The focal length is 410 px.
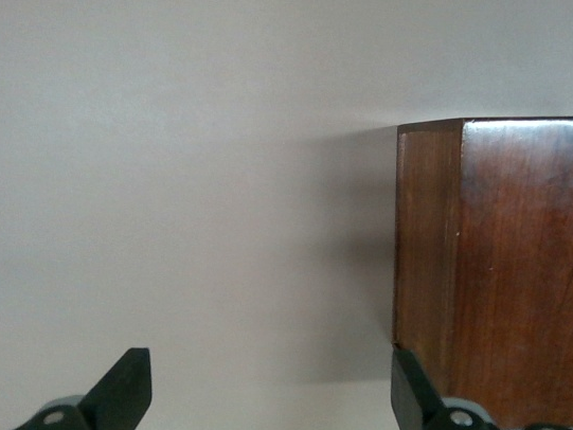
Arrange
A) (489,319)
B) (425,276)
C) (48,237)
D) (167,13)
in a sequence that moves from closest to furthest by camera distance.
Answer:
(489,319), (425,276), (167,13), (48,237)

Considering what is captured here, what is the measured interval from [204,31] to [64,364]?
54.8 cm

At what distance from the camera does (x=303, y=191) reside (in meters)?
0.610

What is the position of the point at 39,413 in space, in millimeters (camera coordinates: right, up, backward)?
(-73, -59, -122)

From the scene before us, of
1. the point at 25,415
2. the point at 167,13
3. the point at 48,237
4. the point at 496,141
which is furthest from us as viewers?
the point at 25,415

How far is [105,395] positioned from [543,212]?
1.400ft

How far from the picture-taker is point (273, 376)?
660 millimetres

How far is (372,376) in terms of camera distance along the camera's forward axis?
2.181 ft

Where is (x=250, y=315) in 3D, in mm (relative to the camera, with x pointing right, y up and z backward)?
(-56, -156, -641)

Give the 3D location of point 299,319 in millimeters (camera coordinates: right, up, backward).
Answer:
(20, -164, -644)

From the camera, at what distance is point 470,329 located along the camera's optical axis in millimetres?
424

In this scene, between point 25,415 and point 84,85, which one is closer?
point 84,85

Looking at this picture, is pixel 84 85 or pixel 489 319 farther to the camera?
pixel 84 85

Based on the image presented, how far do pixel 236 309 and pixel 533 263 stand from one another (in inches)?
16.23

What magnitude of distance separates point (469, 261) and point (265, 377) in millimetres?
396

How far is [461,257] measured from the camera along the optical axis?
410mm

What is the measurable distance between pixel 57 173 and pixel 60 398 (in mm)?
357

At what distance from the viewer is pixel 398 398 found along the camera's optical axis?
154 millimetres

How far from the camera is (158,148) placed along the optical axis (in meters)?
0.595

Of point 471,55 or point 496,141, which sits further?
point 471,55

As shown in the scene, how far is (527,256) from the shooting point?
1.353 feet

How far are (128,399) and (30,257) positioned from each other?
0.586m

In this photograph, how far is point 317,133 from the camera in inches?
23.48
